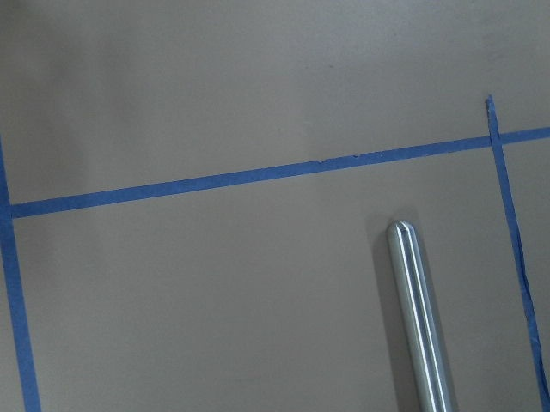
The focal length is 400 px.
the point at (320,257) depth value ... 321 millimetres
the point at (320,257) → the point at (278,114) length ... 121 millimetres
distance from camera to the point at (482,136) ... 358 millimetres
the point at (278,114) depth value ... 323 millimetres
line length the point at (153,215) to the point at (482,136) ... 292 millimetres
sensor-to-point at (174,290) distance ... 298 millimetres
